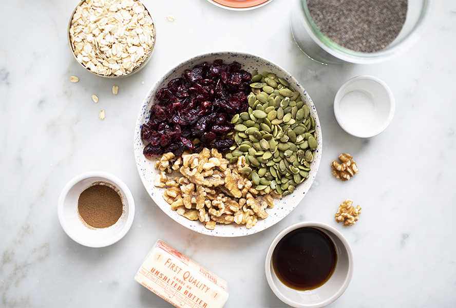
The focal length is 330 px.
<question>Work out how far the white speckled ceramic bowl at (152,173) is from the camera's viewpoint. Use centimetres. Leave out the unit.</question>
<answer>34.1</answer>
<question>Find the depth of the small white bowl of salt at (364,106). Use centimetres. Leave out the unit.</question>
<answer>35.4</answer>
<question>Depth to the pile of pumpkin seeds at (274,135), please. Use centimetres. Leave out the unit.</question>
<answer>32.8</answer>
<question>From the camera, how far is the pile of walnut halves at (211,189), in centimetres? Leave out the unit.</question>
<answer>33.4</answer>
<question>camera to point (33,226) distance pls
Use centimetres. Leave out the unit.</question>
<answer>37.3</answer>
